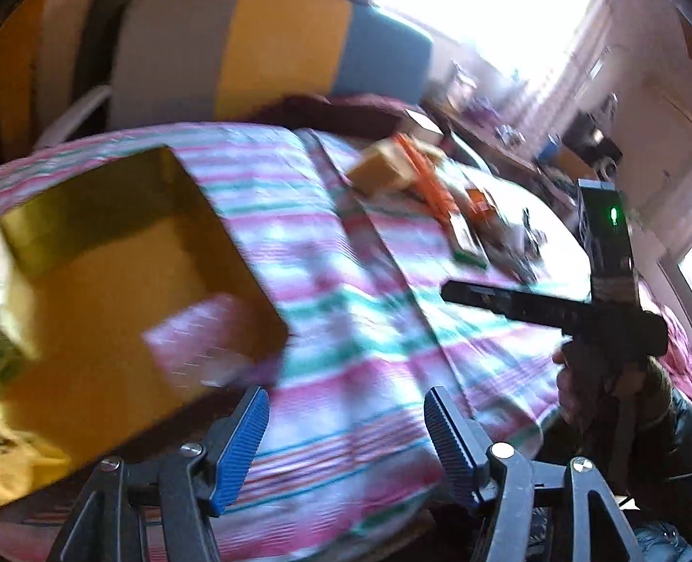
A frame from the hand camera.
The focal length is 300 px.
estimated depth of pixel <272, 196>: 324mm
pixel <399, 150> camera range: 354mm
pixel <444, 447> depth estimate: 82mm
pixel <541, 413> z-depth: 254mm
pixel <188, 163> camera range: 327mm
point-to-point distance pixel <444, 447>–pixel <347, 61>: 1099mm
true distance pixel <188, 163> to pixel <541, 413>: 523mm
